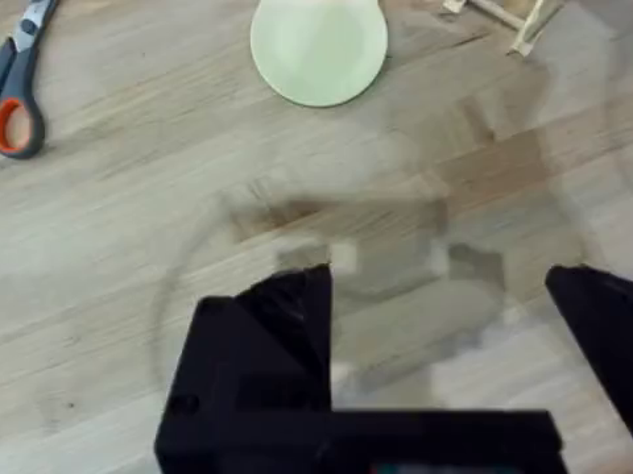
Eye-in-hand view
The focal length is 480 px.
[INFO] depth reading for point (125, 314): 40.6 cm
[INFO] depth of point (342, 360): 40.4 cm
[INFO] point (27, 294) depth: 40.7 cm
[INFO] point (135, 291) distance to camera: 40.6 cm
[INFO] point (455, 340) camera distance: 40.4 cm
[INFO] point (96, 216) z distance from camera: 40.9 cm
